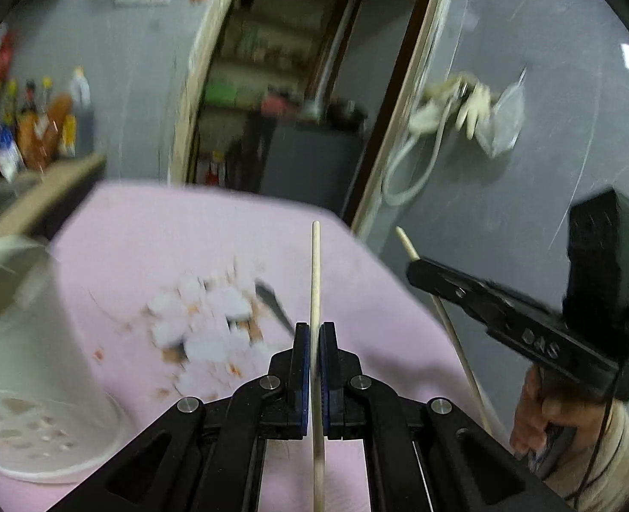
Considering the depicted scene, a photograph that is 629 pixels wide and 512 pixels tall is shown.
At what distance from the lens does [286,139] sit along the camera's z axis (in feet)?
3.512

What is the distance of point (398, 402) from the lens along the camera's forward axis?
0.228ft

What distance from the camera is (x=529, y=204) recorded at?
0.531 m

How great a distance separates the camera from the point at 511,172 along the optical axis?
1.885 feet

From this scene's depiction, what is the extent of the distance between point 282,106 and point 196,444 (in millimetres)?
1858

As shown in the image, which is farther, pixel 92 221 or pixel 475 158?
pixel 475 158

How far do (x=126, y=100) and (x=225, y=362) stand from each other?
725 mm

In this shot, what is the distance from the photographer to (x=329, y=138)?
1.156 meters

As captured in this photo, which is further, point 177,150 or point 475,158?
point 475,158

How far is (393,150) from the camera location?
0.869m

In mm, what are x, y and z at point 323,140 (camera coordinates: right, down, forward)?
(44, -542, 1150)

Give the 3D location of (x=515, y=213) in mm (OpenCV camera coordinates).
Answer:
(567, -125, 573)

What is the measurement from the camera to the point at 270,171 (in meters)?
1.129

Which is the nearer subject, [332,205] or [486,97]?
[486,97]

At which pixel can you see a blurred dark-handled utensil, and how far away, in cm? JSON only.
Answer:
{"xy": [274, 304], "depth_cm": 26.5}

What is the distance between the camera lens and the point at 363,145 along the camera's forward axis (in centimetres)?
125.3

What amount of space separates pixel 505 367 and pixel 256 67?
2216 millimetres

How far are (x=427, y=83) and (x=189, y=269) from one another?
984 mm
